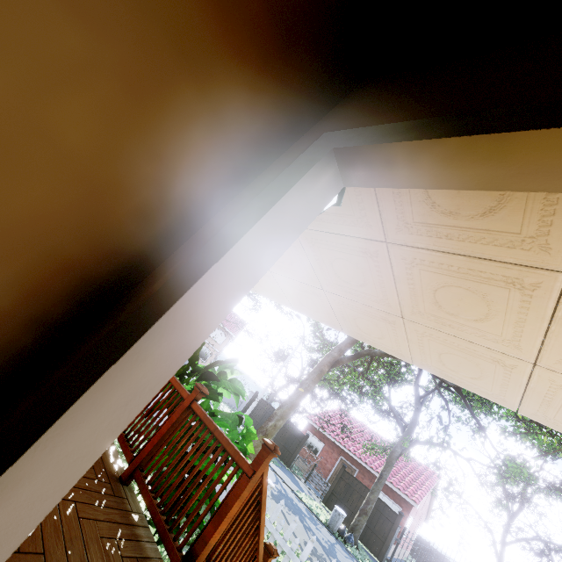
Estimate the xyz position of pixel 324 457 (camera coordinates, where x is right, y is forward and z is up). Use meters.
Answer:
(3.73, 24.14, -15.20)

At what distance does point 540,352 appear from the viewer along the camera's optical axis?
1.96 meters

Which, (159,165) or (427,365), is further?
(427,365)

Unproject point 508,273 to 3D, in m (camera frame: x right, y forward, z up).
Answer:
(1.35, 1.67, 0.04)

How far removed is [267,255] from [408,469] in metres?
29.2

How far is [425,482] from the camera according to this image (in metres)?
22.2

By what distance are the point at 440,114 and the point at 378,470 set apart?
26617 millimetres

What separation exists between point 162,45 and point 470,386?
3.59 meters

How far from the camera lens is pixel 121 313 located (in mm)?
800

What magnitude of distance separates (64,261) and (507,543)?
125ft

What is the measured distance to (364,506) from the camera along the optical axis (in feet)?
47.6

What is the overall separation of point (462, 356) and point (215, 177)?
2737mm

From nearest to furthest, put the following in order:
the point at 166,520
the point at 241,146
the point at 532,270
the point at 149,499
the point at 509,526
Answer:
1. the point at 241,146
2. the point at 532,270
3. the point at 166,520
4. the point at 149,499
5. the point at 509,526

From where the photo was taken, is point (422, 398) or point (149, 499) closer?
point (149, 499)

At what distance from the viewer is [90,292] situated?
2.60ft

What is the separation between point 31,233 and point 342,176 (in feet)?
3.02

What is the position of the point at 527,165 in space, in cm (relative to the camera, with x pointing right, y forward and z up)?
(56, 64, 26)

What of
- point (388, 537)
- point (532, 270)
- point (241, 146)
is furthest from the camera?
point (388, 537)

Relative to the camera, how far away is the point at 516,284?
1.68m

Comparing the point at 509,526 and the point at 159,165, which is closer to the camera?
the point at 159,165

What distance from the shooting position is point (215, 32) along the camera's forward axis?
84 centimetres

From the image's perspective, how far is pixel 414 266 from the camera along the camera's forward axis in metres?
2.13

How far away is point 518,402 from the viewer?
8.45ft
